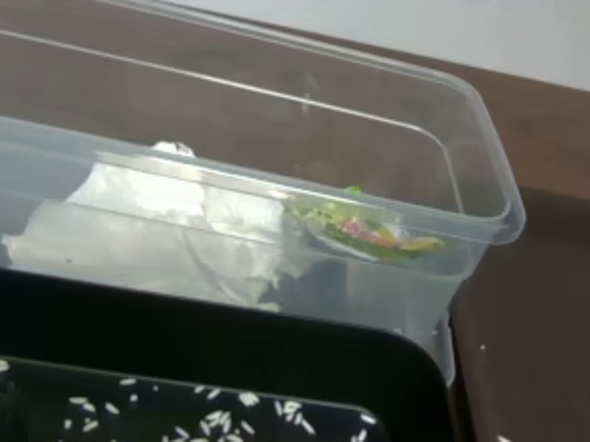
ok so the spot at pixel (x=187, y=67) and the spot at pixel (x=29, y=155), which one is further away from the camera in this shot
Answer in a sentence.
Looking at the spot at pixel (x=187, y=67) and the spot at pixel (x=29, y=155), the one further back is the spot at pixel (x=187, y=67).
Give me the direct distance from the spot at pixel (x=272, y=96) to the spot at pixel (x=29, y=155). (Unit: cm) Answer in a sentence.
Going straight from the spot at pixel (x=272, y=96) to the spot at pixel (x=29, y=155) covers 14.9 cm.
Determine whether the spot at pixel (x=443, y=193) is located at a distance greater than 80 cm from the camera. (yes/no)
no
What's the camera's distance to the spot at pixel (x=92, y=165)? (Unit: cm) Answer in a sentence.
From where the picture was taken, the spot at pixel (x=92, y=165) is about 23.0 cm away.
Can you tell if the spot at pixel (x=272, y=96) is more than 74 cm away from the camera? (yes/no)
no
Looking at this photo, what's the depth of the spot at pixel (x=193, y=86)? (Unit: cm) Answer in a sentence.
The spot at pixel (x=193, y=86) has a depth from the camera of 34.9 cm.
